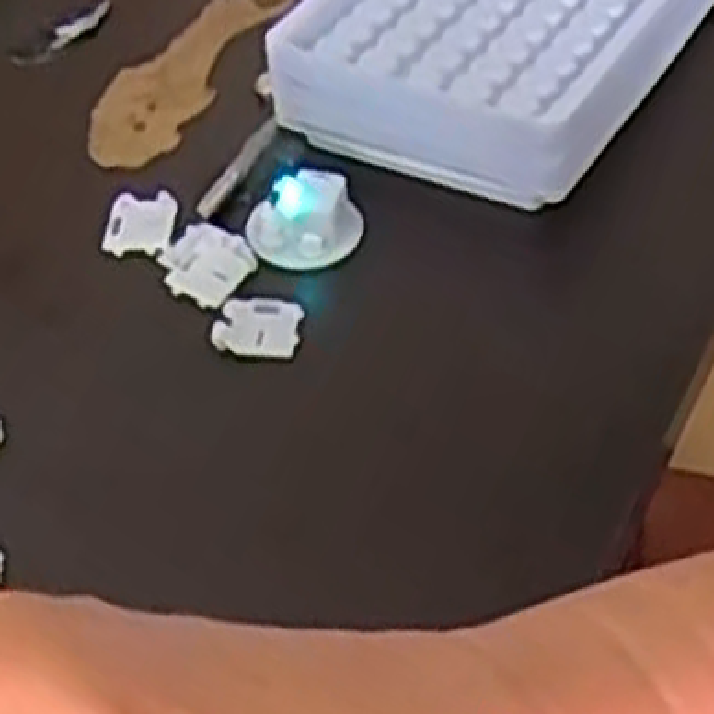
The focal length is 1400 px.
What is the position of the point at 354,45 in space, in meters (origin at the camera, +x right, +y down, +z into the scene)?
(0.000, -0.092, 0.425)

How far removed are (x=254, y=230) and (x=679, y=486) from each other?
213mm

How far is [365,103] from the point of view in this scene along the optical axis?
414mm

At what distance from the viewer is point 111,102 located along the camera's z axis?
476 millimetres

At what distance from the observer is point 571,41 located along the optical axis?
0.421 metres

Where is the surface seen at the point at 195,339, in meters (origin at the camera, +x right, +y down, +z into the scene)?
(-0.044, -0.005, 0.388)

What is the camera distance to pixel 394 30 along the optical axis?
43.2 cm

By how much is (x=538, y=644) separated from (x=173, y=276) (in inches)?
9.17

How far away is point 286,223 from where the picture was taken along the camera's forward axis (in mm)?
406

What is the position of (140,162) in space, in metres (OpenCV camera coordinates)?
(-0.067, -0.060, 0.450)

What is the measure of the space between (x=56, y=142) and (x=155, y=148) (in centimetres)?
3.3

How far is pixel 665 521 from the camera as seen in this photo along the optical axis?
0.523 metres

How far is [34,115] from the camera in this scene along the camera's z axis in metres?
0.475

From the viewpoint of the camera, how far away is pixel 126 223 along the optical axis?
1.392ft

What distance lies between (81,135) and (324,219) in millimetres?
104

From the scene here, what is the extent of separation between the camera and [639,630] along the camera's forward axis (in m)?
0.206

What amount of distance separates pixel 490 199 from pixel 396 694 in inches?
10.05

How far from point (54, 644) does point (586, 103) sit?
0.272m
